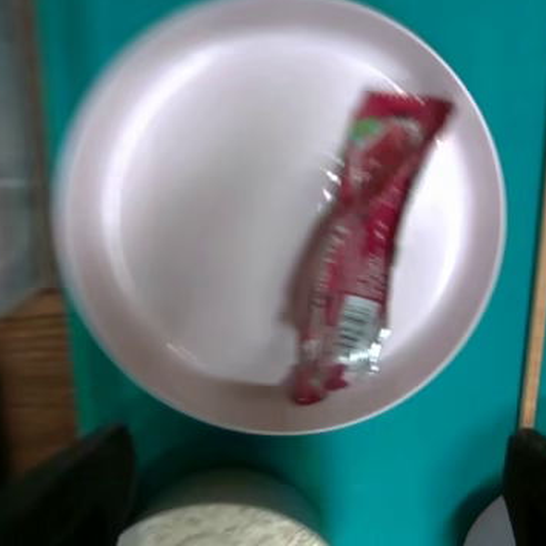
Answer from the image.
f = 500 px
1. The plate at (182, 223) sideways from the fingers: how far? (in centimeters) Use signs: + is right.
-6.1
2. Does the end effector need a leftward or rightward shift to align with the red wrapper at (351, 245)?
right
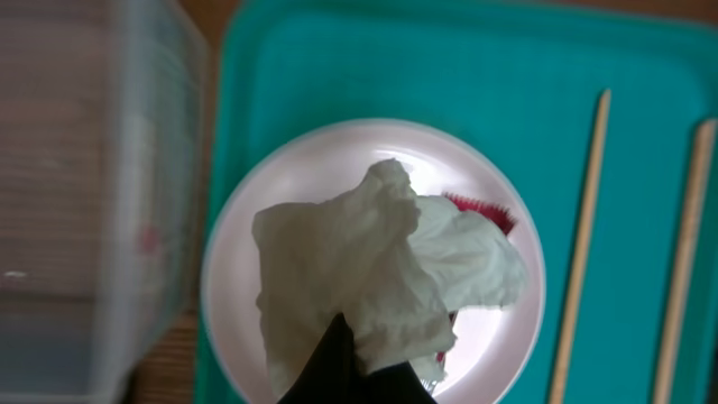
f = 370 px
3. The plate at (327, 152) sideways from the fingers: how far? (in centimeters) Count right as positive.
-1.6
